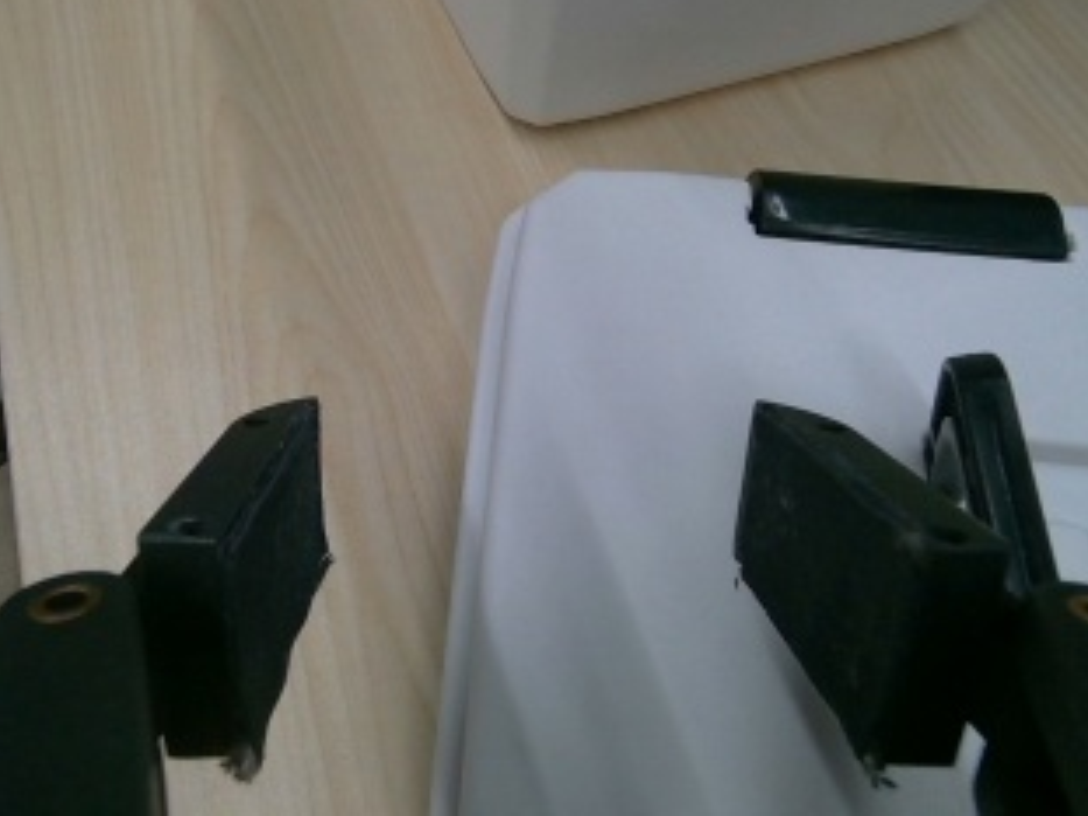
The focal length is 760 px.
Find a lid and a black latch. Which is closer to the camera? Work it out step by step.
Lid: at (627, 502), depth ≈ 14.1 cm
Black latch: at (904, 218), depth ≈ 16.5 cm
Depths: 14.1 < 16.5
Closer to the camera: lid
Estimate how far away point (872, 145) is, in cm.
21.6
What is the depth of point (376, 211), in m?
0.204
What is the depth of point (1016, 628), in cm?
6.6
